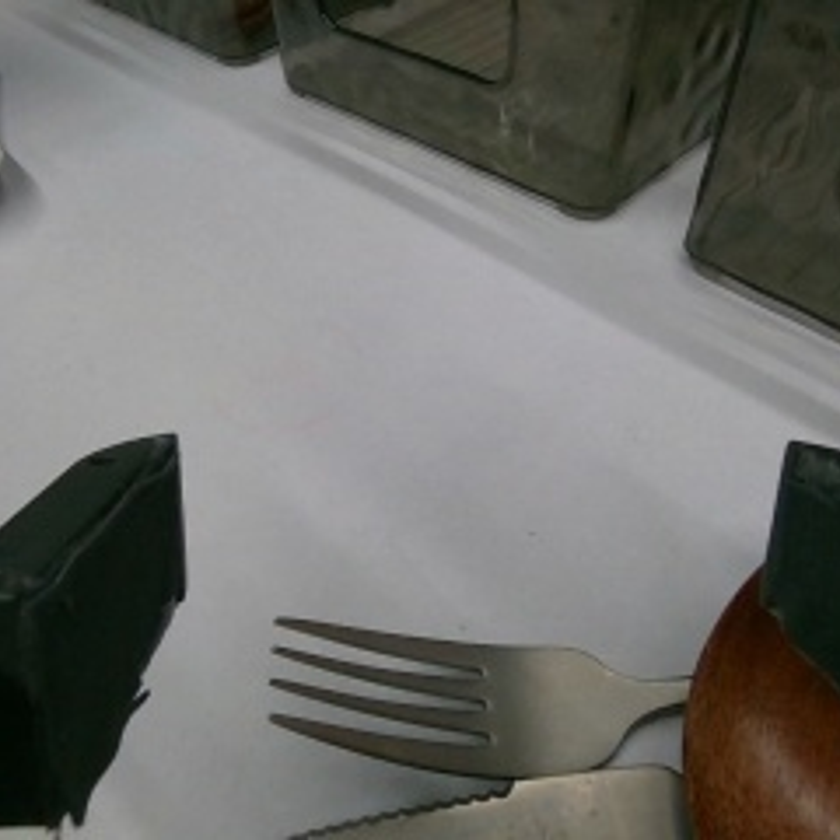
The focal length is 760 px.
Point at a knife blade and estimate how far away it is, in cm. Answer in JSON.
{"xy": [617, 803], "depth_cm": 12.1}
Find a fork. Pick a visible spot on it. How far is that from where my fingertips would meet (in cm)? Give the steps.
Where the fingertips would meet: pixel (458, 465), depth ≈ 11.2 cm
Fork: pixel (544, 715), depth ≈ 13.1 cm
Ahead = object depth − fingertip depth = 13.1 − 11.2 = 1.9 cm
Right of the fingertips ≈ 1.6 cm
Down from the fingertips ≈ 4.5 cm
Distance = √(ahead² + right² + down²) = √(1.9² + 1.6² + 4.5²) = 5.1 cm
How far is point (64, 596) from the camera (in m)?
0.06
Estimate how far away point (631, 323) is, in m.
0.20
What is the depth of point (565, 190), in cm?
22.6
